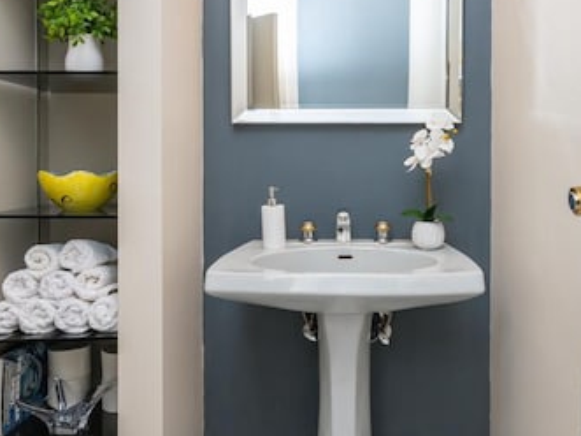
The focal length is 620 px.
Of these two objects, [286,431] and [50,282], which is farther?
[286,431]

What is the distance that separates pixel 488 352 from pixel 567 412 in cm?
75

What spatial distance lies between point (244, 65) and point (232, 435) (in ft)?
4.00

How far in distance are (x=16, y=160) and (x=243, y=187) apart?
667mm

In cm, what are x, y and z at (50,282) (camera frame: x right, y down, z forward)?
(-63, 17, 173)

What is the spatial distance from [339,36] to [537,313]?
3.49 ft

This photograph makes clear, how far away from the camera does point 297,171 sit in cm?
205

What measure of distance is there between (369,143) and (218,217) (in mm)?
552

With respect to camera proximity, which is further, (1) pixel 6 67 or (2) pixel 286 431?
(2) pixel 286 431

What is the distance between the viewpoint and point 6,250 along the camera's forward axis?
72.3 inches

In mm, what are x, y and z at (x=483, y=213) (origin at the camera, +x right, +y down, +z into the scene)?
(638, -15, 2004)

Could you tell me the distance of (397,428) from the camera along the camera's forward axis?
2.09m

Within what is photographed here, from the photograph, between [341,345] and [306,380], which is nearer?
[341,345]

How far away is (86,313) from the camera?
171 cm

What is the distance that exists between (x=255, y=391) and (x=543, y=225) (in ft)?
3.66

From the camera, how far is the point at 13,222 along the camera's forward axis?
1.86 meters

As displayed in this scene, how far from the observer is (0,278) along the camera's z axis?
5.95 feet

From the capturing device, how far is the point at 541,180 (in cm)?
150

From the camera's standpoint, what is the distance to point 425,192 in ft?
6.52

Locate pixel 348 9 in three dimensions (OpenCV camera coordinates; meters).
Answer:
(0.19, -0.68, 1.99)

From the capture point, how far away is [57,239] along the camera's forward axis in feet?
6.62
